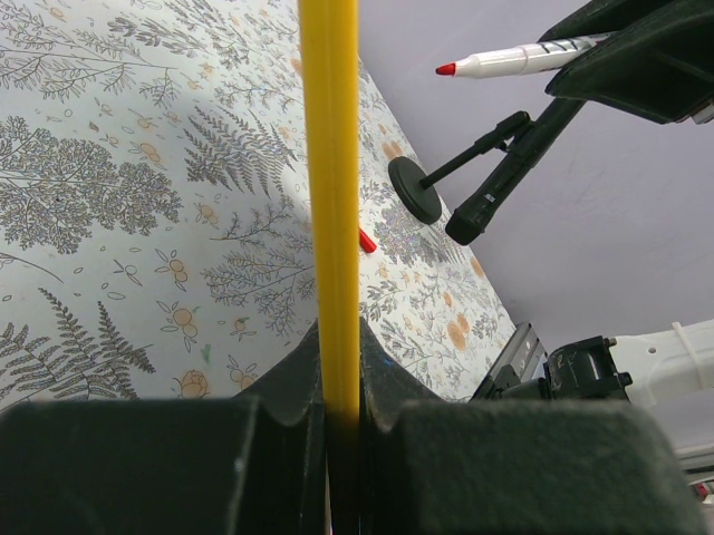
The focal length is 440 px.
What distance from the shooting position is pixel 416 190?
25.57 inches

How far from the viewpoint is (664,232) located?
0.656m

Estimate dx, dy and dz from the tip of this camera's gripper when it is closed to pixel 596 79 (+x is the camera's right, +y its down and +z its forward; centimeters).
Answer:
(9.7, -9.2, 1.8)

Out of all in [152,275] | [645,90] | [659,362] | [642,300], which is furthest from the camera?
[642,300]

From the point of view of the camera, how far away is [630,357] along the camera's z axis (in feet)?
1.451

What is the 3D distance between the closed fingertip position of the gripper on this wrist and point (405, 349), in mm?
314

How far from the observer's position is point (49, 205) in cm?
24.2

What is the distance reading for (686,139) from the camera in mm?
622

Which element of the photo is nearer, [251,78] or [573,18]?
[573,18]

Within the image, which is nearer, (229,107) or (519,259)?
(229,107)

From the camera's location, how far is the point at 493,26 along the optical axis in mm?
723

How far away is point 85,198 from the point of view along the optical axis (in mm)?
261

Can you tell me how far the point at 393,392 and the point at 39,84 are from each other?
0.313 metres

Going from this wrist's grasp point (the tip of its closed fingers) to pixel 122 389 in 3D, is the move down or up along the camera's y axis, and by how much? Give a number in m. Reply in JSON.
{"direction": "down", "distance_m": 0.044}

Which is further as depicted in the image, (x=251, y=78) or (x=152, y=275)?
(x=251, y=78)

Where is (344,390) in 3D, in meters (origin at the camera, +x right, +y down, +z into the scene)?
(-0.001, 0.020, 0.073)

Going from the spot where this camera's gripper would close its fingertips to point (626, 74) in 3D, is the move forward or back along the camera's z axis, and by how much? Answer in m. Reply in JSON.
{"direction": "forward", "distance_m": 0.022}

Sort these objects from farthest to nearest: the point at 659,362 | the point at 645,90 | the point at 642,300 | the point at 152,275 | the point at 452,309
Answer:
the point at 642,300 → the point at 452,309 → the point at 659,362 → the point at 152,275 → the point at 645,90

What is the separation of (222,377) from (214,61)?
0.326 meters

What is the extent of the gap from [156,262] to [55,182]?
72mm

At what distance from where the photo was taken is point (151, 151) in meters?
0.317

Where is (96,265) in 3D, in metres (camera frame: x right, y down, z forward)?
(-0.143, -0.003, 0.246)

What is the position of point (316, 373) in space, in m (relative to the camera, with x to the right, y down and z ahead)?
(-0.007, 0.022, 0.093)

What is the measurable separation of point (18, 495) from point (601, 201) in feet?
2.612

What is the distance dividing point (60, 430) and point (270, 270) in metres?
0.324

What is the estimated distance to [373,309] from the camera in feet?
1.441

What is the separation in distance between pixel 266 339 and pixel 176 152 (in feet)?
0.526
